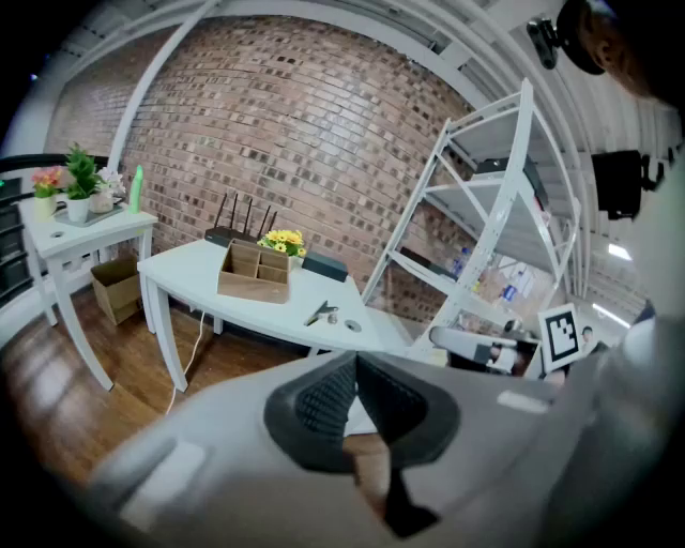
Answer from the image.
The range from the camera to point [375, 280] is 0.974 metres.
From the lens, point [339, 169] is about 0.789 metres away.
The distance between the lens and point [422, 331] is 1.081 metres.
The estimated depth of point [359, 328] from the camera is 0.534 metres.
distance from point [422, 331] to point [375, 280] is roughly 0.545 metres
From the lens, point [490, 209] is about 0.597 metres away.
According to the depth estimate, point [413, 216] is 0.925 metres from the camera.
